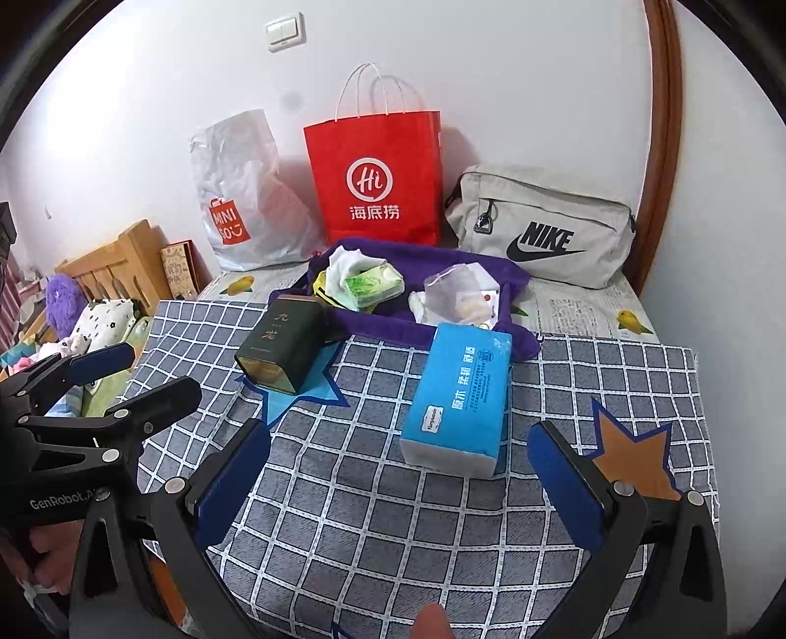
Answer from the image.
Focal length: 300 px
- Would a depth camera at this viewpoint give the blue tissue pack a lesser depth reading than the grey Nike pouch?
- Yes
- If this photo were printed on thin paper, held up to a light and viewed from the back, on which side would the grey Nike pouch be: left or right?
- Left
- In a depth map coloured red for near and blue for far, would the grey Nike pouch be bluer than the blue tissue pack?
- Yes
